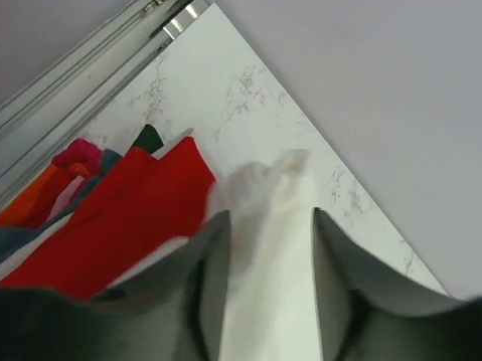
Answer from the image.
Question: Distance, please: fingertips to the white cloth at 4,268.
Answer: about 5.1 inches

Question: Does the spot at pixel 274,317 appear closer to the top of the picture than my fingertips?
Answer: no

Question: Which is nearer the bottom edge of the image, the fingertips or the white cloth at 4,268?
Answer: the white cloth at 4,268

